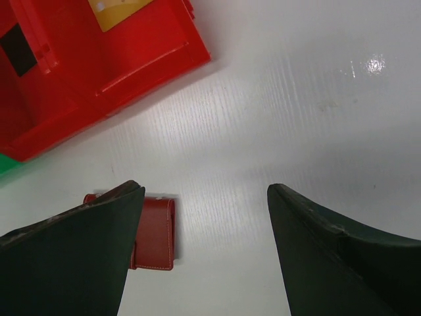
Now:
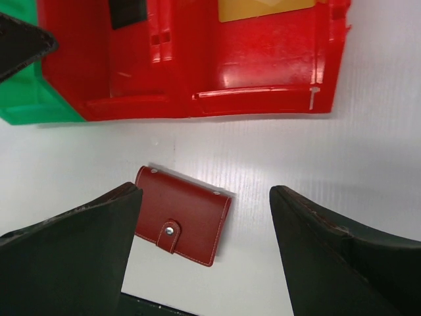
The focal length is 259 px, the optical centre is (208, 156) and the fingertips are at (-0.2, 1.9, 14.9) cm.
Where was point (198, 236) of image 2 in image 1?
[152, 244]
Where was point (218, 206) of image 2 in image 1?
[162, 210]
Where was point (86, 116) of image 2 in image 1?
[17, 157]
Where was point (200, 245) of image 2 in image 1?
[157, 252]
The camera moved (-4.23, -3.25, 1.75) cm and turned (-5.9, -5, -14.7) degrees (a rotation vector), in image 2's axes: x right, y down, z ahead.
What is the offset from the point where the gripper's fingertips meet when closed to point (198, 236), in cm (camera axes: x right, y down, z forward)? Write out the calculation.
Match in image 1: (152, 244)
Lens distortion: small
Without the rotation = (152, 244) rotated by (5.9, 5, 14.7) degrees = (160, 201)
Disparity in x = 160 - 198 = -38 px
Pixels from centre = 160 - 208 = -48 px
Depth = (focal length * move right - pixels from centre * move ahead) / disparity = (259 * (-4.23) - (-48) * 1.75) / (-38) = (-1095.57 - (-84)) / (-38) = -1011.57 / (-38) = 26.6 cm
Right of the camera = (x - centre x) * depth / focal length = (198 - 208) * 26.6 / 259 = -1.0 cm
Down from the camera = (y - centre y) * depth / focal length = (236 - 156) * 26.6 / 259 = 8.2 cm
Offset = (right, down, depth) - fingertips = (-1.0, 8.2, 26.6) - (-0.2, 1.9, 14.9) = (-0.8, 6.3, 11.7) cm
Would closing now pinch that exact spot? no
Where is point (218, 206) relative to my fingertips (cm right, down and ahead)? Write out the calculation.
Match in image 1: (162, 210)
Lens distortion: small
Without the rotation = (162, 210) rotated by (5.9, 5, 14.7) degrees = (177, 172)
Disparity in x = 177 - 218 = -41 px
Pixels from centre = 177 - 208 = -31 px
Depth = (focal length * move right - pixels from centre * move ahead) / disparity = (259 * (-4.23) - (-31) * 1.75) / (-41) = (-1095.57 - (-54.25)) / (-41) = -1041.32 / (-41) = 25.4 cm
Right of the camera = (x - centre x) * depth / focal length = (218 - 208) * 25.4 / 259 = 1.0 cm
Down from the camera = (y - centre y) * depth / focal length = (206 - 156) * 25.4 / 259 = 4.9 cm
Offset = (right, down, depth) - fingertips = (1.0, 4.9, 25.4) - (-0.2, 1.9, 14.9) = (1.2, 3.0, 10.5) cm
Would closing now pinch that exact spot? no
